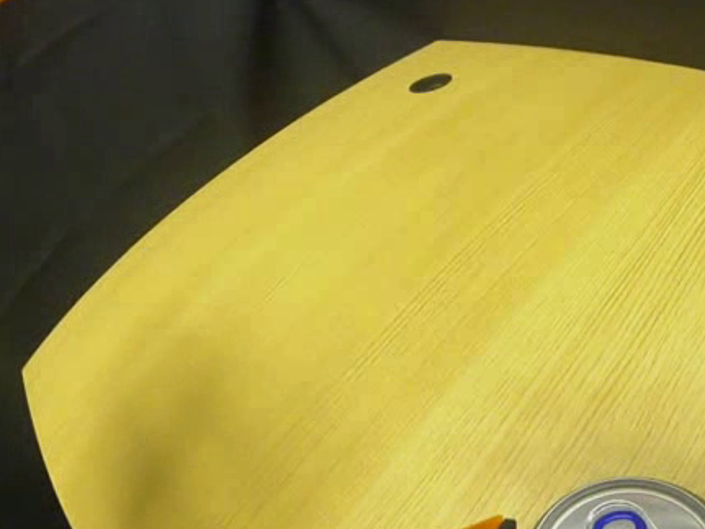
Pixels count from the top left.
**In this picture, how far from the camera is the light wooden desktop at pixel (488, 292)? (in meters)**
Approx. 0.325 meters

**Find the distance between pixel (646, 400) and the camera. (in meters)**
Approx. 0.223 meters

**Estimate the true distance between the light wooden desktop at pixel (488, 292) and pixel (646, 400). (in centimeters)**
Approx. 13.1 centimeters

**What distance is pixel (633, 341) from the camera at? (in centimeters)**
Approx. 25.0 centimeters

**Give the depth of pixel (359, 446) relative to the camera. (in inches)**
Approx. 11.4 inches

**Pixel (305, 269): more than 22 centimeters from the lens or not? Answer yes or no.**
Yes

